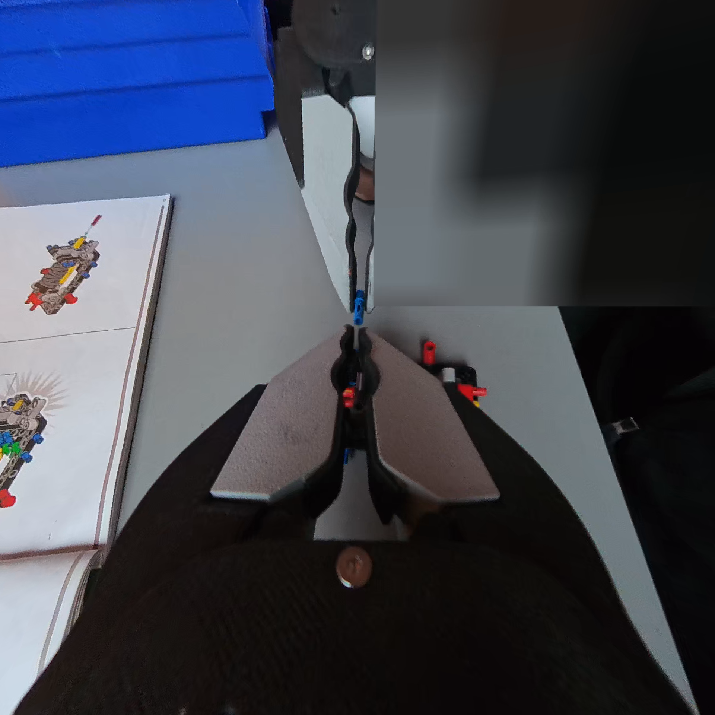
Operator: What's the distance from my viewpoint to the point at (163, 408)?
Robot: 189 millimeters
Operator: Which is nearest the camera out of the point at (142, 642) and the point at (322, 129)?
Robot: The point at (142, 642)
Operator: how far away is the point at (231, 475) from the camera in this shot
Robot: 68 millimeters
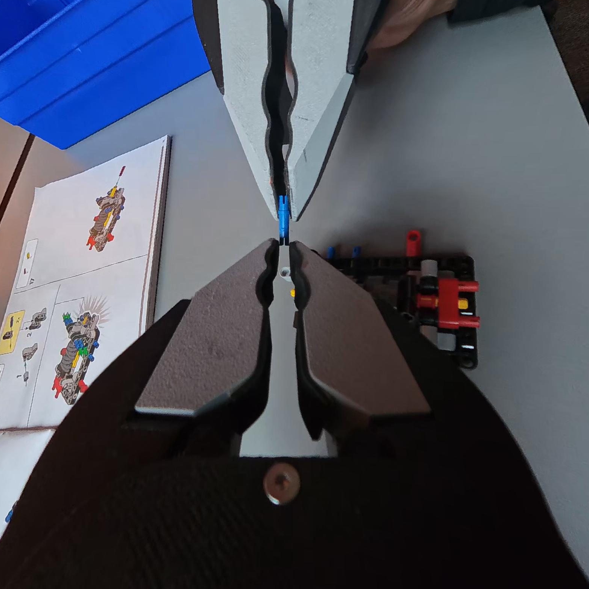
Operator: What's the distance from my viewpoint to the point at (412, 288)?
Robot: 146 millimeters
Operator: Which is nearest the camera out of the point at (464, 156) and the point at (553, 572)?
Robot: The point at (553, 572)
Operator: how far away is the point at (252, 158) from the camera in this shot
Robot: 142 millimeters
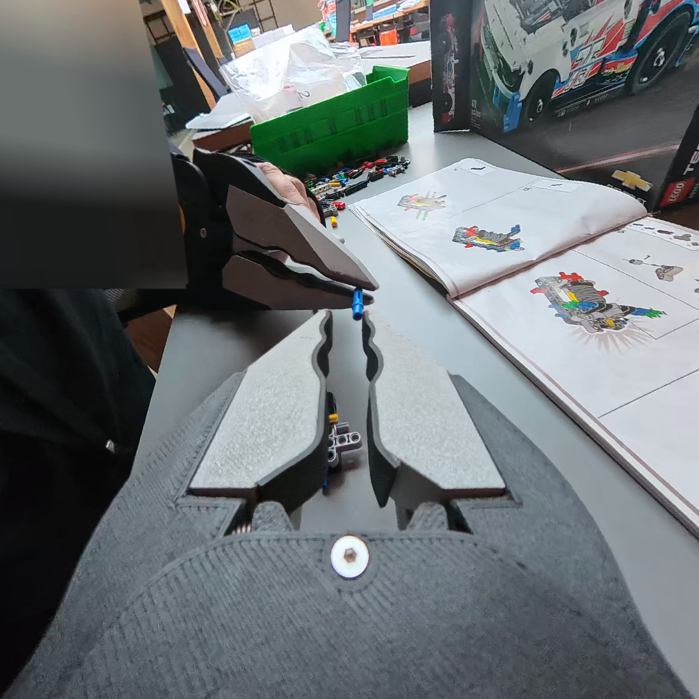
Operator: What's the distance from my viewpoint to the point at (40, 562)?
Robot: 199 millimeters
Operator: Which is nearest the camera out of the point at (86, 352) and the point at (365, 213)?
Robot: The point at (86, 352)
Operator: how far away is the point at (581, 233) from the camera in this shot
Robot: 266 millimeters
